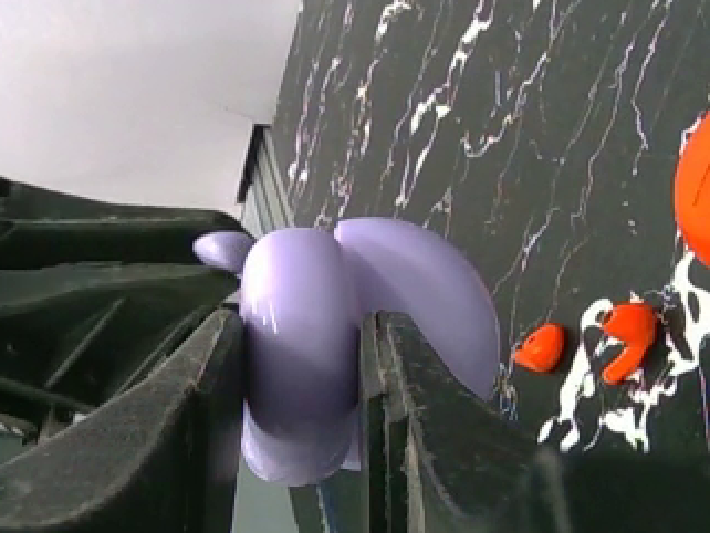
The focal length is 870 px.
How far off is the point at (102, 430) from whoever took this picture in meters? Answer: 0.090 m.
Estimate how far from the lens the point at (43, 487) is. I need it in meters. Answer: 0.072 m.
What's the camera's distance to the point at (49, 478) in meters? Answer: 0.075 m.
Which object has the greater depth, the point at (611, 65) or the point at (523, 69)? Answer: The point at (523, 69).
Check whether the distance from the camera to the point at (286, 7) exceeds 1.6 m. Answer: No.
